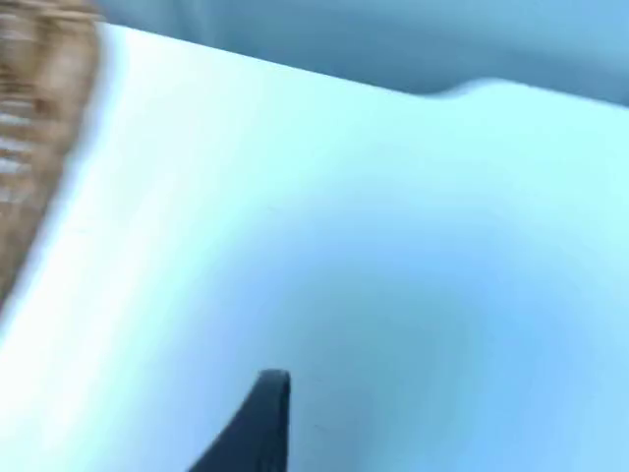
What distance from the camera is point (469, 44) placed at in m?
0.466

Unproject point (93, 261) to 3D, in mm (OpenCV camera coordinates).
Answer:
(-152, 5, 417)

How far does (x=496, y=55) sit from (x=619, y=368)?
247 mm

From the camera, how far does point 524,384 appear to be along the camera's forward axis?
0.376 m

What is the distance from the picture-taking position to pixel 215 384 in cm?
38.3

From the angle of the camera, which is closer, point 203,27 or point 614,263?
point 614,263

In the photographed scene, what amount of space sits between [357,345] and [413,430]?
0.062m

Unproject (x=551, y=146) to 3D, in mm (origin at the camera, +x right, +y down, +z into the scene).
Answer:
(171, -77, 433)

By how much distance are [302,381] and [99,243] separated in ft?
0.565

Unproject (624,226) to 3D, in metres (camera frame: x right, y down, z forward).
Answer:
(0.211, -0.018, 0.410)

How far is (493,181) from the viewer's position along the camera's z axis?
0.425m

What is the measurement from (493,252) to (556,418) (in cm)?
11.2

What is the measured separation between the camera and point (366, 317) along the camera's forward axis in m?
0.395

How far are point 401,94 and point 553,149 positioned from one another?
0.117 meters

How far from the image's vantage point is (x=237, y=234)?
0.418 m

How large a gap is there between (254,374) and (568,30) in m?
0.320

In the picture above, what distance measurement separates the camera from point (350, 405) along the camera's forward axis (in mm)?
376

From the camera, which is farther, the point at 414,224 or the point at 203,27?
the point at 203,27

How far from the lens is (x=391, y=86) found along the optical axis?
0.537 metres

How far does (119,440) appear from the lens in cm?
37.5

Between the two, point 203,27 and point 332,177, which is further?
point 203,27
